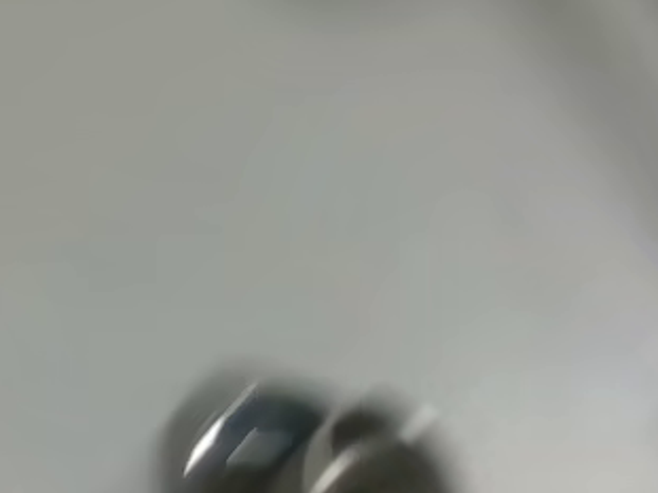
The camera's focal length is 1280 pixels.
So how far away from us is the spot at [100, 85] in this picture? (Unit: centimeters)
Maybe 41.9 centimeters.
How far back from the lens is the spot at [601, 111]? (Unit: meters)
It's 0.646 meters away.
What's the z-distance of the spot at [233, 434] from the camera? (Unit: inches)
About 14.5 inches.
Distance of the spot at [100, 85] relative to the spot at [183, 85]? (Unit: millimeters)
37 millimeters or so.
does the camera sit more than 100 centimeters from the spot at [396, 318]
no
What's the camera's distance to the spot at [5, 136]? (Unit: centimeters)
It's 38.0 centimeters away.
